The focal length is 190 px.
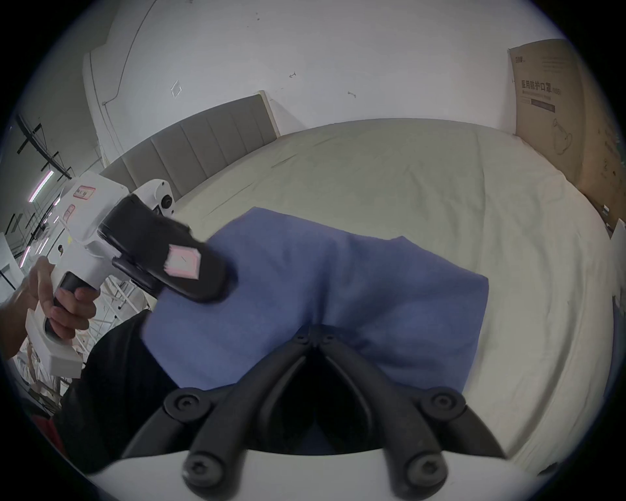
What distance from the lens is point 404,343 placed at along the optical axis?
0.099m

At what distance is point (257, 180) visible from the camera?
44.4cm

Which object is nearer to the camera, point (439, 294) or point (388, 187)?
point (439, 294)

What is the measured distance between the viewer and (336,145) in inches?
19.47

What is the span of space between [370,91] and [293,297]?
1.116 metres

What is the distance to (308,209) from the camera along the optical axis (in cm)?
26.1

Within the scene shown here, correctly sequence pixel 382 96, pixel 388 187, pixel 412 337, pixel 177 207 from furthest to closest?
1. pixel 382 96
2. pixel 177 207
3. pixel 388 187
4. pixel 412 337

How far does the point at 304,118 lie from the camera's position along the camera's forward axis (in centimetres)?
101.2

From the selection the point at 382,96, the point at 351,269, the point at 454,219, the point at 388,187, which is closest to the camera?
the point at 351,269

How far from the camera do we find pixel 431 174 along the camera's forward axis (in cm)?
24.8

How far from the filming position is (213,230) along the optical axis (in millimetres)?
309

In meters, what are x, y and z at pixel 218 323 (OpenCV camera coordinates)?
(-0.064, 0.049, 0.109)

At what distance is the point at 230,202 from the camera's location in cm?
38.5

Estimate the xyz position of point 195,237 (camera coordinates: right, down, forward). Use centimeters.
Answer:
(-23.1, -2.6, 31.7)

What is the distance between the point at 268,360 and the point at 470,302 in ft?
0.448

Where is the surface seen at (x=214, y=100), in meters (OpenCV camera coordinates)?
(-0.860, -1.303, 1.108)

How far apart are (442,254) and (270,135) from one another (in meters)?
1.293

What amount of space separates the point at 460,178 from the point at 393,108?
0.839 meters

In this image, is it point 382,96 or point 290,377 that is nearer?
point 290,377

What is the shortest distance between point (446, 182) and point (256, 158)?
721mm

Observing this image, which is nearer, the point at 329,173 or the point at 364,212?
the point at 364,212

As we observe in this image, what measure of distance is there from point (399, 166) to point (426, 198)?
12.3cm

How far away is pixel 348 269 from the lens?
13.2 cm
